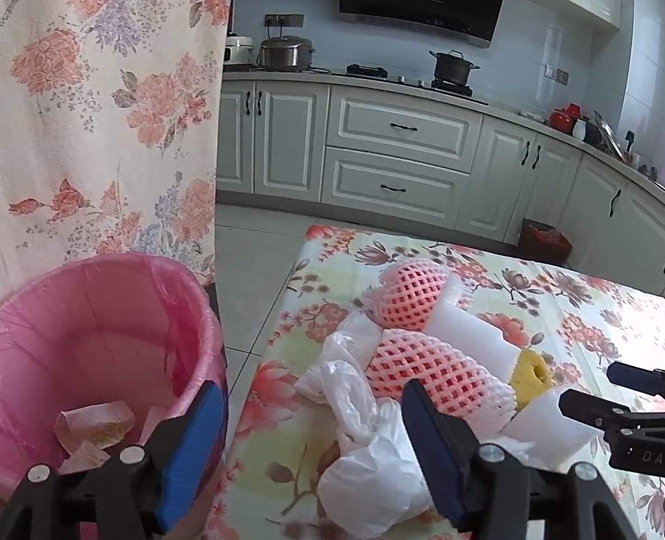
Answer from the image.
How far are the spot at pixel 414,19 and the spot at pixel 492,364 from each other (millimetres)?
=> About 2048 millimetres apart.
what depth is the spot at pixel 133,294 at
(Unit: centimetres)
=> Approximately 29.5 centimetres.
